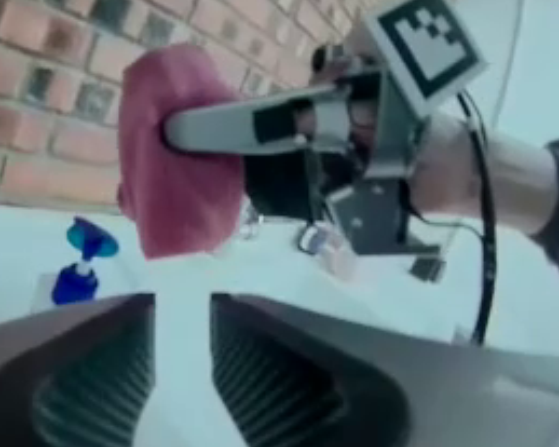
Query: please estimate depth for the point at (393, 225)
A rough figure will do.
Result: 23 cm
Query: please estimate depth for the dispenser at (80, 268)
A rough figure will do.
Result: 19 cm
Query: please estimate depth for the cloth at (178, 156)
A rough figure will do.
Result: 18 cm
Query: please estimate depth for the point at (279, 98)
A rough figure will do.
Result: 17 cm
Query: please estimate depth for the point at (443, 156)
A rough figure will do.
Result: 21 cm
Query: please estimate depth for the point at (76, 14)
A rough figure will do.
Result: 27 cm
